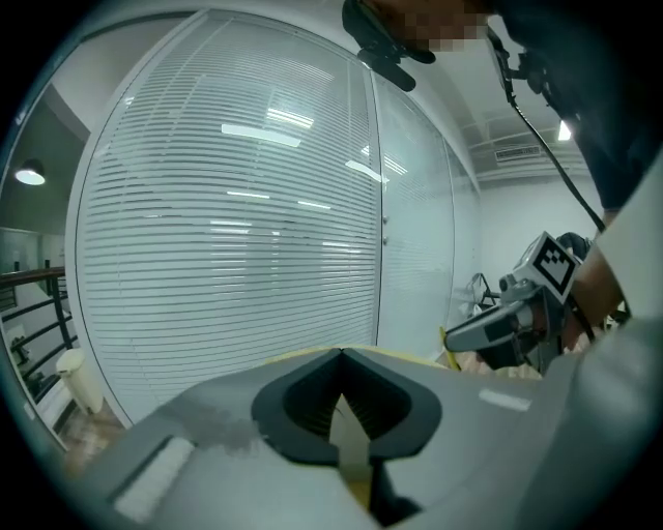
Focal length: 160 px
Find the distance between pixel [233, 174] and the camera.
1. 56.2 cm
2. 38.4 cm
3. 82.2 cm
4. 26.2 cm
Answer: 2.
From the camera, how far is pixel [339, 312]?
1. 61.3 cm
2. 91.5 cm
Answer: 1.
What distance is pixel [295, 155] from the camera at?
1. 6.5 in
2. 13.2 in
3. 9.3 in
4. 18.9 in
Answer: 4.
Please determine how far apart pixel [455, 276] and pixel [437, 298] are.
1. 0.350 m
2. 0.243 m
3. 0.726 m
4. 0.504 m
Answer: 4.
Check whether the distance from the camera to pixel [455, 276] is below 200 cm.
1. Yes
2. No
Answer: 1.
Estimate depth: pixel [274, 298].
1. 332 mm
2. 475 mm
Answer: 2.
